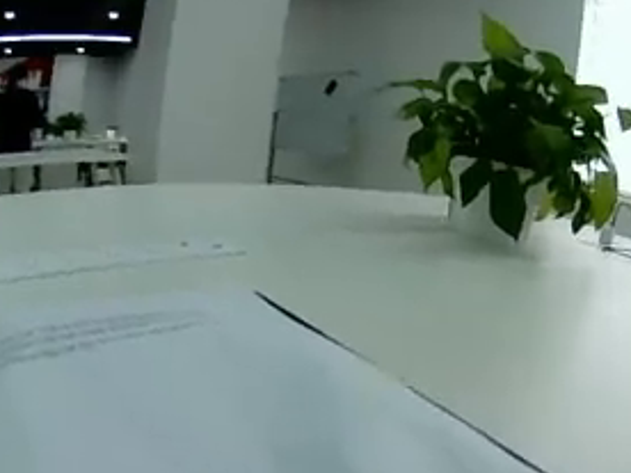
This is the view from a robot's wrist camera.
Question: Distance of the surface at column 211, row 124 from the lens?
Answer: 2.762 metres, roughly.

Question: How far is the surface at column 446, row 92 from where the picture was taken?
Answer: About 0.770 metres from the camera.

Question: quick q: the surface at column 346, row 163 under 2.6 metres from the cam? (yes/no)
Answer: no

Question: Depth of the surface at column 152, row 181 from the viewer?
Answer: I'd estimate 2.648 metres.

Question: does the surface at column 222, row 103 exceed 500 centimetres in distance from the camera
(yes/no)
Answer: no

